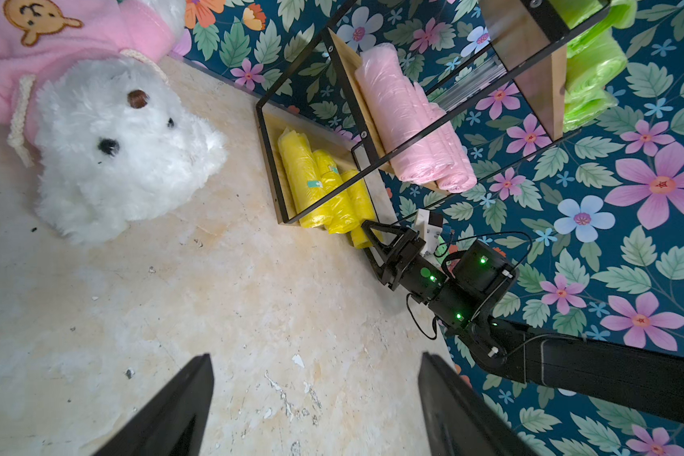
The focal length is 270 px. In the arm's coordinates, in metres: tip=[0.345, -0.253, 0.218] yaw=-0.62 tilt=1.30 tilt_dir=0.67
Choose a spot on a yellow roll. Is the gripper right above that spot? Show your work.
Yellow roll: pixel (303, 176)
Where the gripper would land: (131, 421)
Offset right in the image ≈ 0.101 m
Offset up in the image ≈ 0.286 m
Image right, in the arm's axes = (cos(yaw), sin(yaw)) = (cos(-0.62), sin(-0.62)) = (0.814, -0.581)
Image up, in the arm's axes = (-sin(yaw), cos(yaw)) = (0.581, 0.814)
Move = offset right × image right + offset up × image up = 0.101 × (0.814, -0.581) + 0.286 × (0.581, 0.814) = (0.248, 0.174) m
Target = tip + move = (0.345, -0.253) + (0.248, 0.174) = (0.593, -0.079) m
Length of the move = √(0.248² + 0.174²) = 0.303 m
Lined up (within 0.02 m)? 0.303 ≥ 0.02, so no
